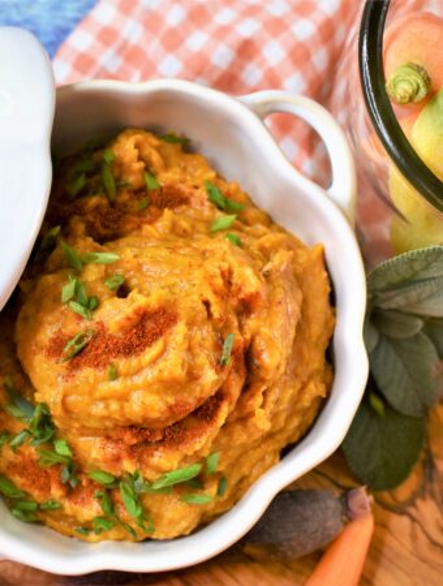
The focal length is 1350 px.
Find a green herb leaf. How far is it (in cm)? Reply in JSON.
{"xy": [383, 446], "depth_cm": 54.5}
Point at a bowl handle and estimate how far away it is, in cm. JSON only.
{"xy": [325, 132], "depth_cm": 49.5}
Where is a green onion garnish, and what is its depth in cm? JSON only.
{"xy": [177, 477], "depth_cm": 45.7}
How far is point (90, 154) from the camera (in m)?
0.506
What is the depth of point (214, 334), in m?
0.456
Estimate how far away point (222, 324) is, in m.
0.459
